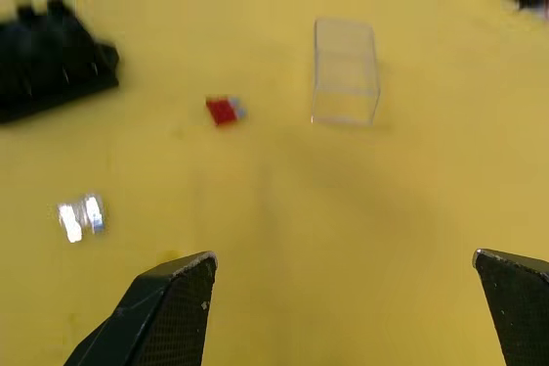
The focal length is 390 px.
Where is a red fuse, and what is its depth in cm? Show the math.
Location: (227, 110)
Opposite edges: (211, 113), (239, 105)
Apparent size = sqrt((239 - 211)^2 + (113 - 105)^2) = 29 px
Physical size: about 1.7 cm
Distance from the camera = focal length * physical size / apparent size = 390 * 1.7 / 29 = 22.9 cm
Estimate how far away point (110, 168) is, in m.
0.189
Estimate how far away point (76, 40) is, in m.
0.196
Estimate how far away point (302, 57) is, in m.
0.252
